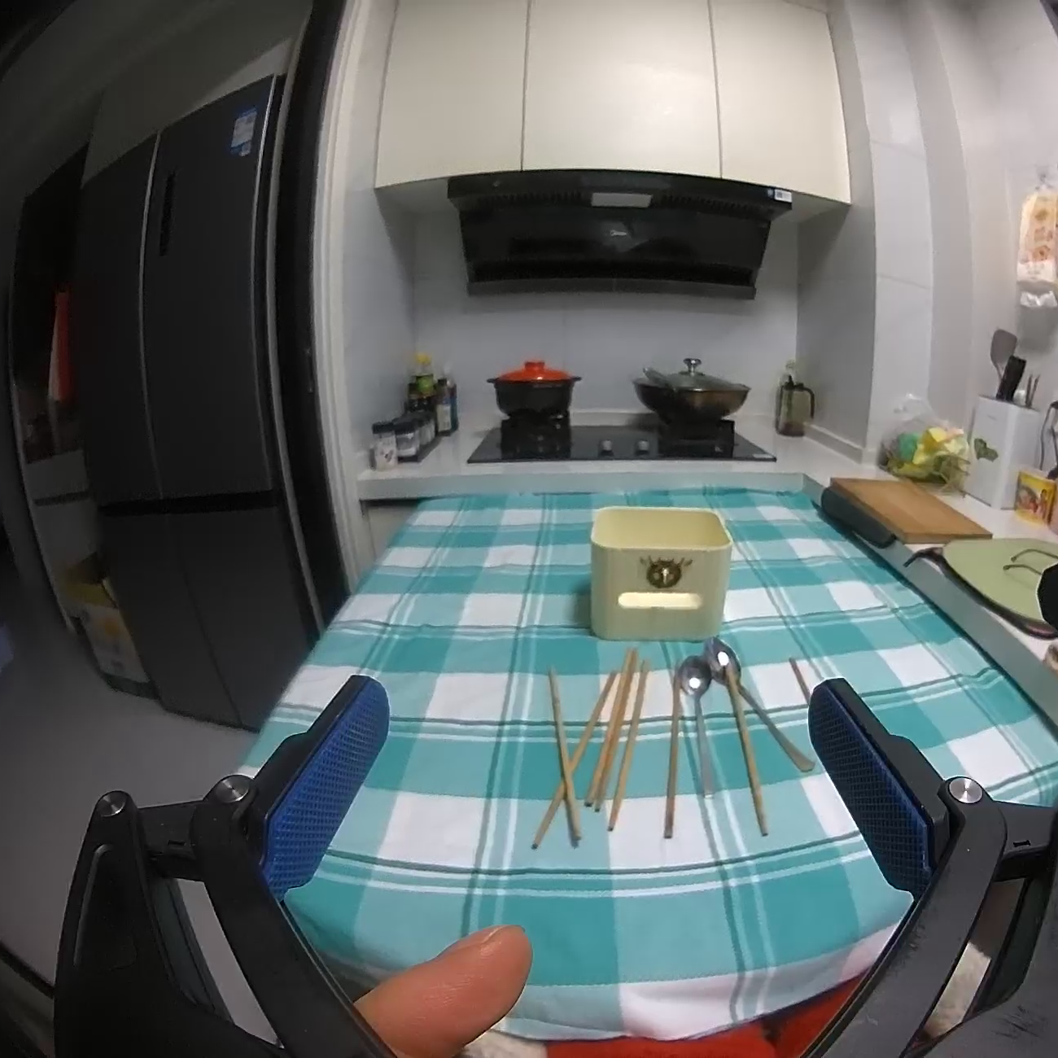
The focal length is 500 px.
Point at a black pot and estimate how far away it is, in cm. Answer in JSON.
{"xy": [539, 398], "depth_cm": 124.1}
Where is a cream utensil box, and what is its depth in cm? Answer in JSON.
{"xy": [661, 563], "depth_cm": 54.8}
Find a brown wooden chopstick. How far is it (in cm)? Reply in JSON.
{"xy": [629, 747], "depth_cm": 42.6}
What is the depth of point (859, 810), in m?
0.081
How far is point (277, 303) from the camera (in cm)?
81.1
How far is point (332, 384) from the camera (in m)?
0.902
